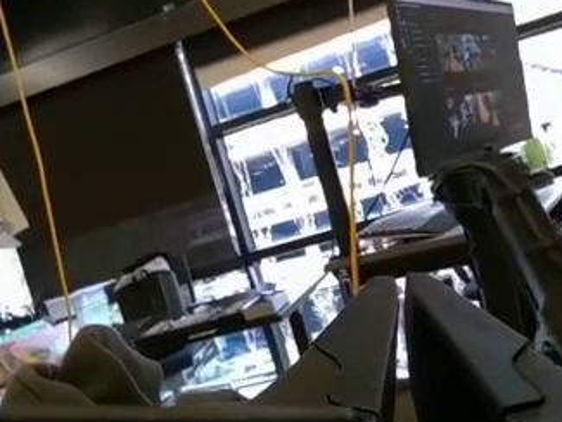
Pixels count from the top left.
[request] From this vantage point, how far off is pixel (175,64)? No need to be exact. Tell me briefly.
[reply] 324 centimeters from the camera.
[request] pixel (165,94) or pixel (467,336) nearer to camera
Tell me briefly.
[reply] That's pixel (467,336).
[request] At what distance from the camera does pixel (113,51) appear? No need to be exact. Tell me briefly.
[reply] Depth: 329 centimeters.
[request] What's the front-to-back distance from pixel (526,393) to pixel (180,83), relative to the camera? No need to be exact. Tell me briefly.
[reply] Estimated 318 centimeters.
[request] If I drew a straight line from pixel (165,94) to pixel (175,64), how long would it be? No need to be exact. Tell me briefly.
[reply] roughly 18 centimeters
